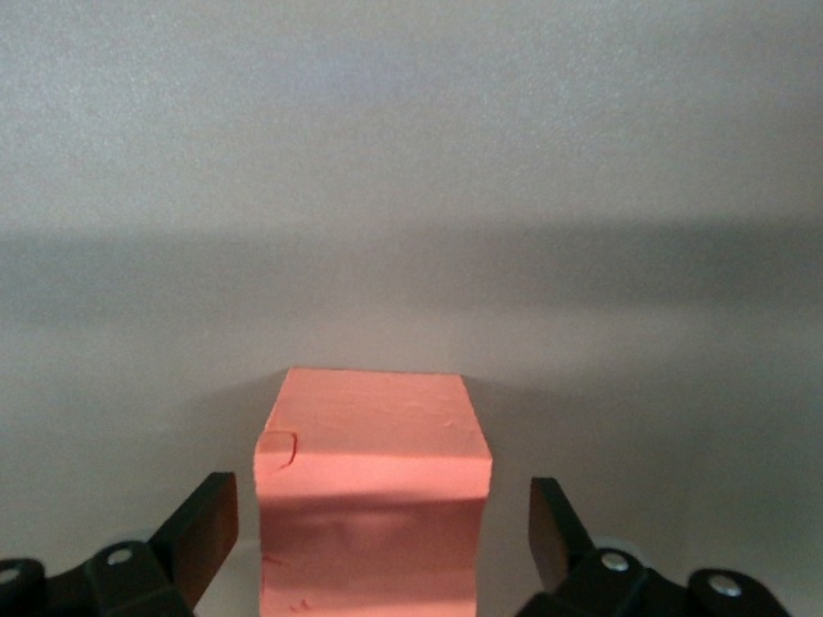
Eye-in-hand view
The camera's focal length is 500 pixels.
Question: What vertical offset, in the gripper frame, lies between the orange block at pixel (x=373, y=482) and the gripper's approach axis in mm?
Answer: For the arm to point straight at the orange block at pixel (x=373, y=482), its up/down shift in the gripper's own frame is 23 millimeters up.

